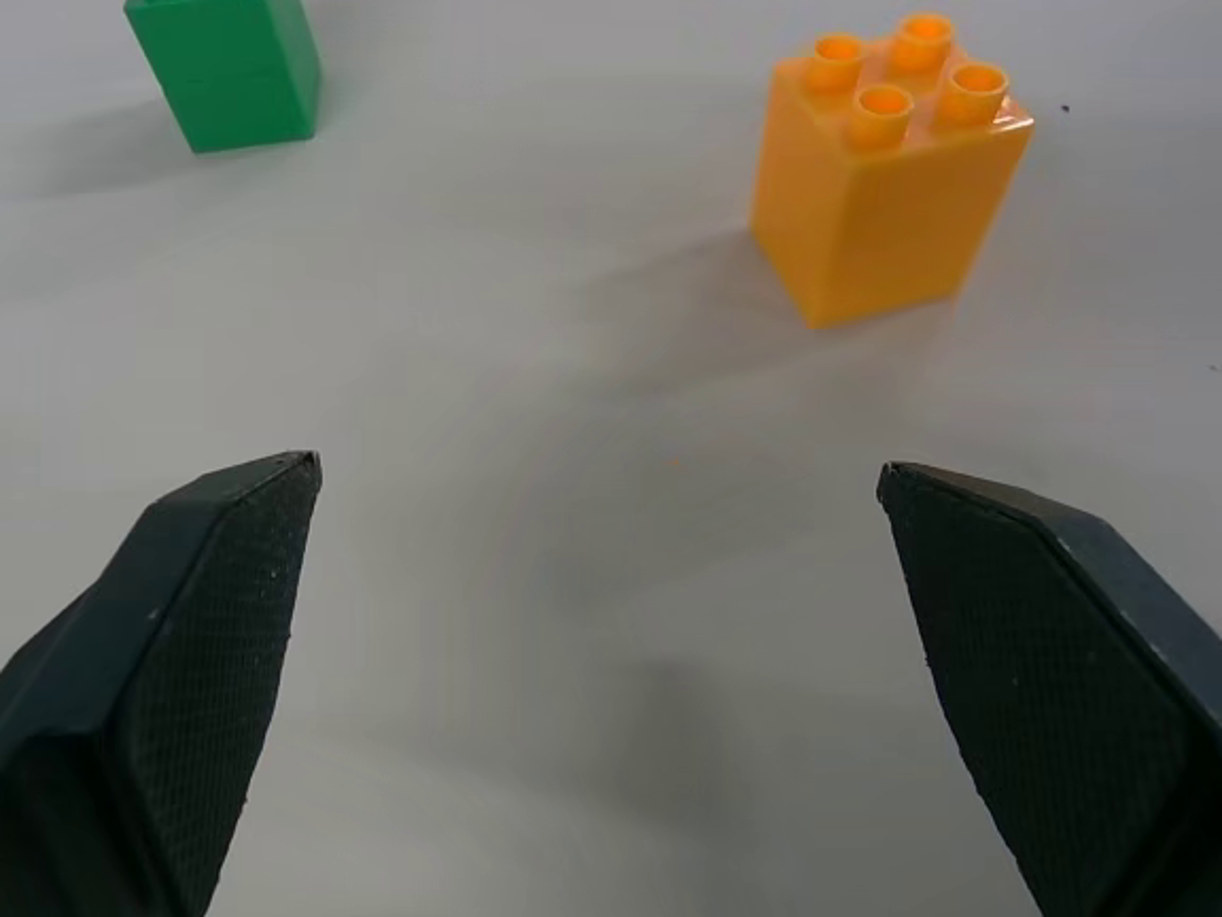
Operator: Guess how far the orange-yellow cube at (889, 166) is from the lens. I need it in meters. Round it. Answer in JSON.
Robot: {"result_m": 0.14}
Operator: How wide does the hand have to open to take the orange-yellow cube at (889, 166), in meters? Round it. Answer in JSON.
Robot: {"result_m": 0.05}
